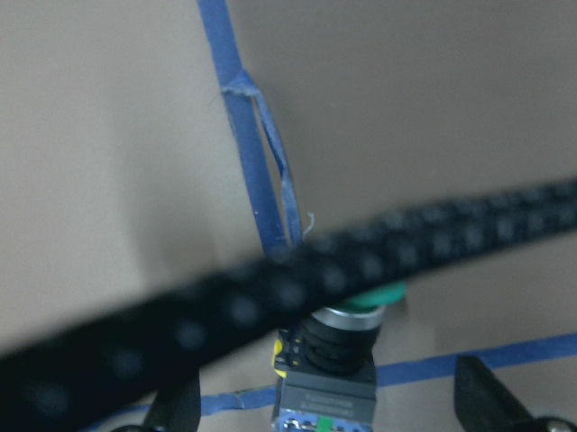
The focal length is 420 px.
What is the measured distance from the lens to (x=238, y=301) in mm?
154

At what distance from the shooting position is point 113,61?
6.14 inches

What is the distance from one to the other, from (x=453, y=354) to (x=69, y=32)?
196 mm

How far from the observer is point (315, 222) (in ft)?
0.539

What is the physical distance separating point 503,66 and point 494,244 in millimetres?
65

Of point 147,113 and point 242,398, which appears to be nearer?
point 147,113

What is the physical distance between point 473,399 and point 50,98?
0.603 feet

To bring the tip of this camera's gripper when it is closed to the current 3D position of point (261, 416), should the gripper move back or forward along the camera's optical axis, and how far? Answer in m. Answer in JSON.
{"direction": "forward", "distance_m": 0.026}

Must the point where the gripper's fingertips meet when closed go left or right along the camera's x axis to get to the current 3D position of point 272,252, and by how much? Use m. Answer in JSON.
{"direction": "left", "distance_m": 0.020}

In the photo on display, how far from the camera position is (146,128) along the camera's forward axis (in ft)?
0.527

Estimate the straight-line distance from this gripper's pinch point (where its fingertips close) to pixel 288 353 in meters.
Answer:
0.019

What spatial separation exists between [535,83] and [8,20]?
0.194 meters

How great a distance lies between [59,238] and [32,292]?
29mm

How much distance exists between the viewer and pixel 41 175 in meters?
0.168

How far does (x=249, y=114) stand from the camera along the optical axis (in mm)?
157

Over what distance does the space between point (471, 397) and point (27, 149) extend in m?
0.185

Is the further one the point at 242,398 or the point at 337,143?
the point at 242,398

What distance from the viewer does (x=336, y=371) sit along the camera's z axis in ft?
0.468

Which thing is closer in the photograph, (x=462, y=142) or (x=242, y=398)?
(x=462, y=142)

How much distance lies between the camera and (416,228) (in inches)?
6.38

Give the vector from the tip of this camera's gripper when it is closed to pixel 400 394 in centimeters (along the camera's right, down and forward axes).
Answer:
(3.4, 1.8, 1.8)

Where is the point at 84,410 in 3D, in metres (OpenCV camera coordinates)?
(-0.064, 0.060, 0.128)

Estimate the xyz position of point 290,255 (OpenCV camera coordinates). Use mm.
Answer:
(0, 15, 166)

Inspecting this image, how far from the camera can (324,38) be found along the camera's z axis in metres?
0.149

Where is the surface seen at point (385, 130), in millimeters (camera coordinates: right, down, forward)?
(35, -32, 155)
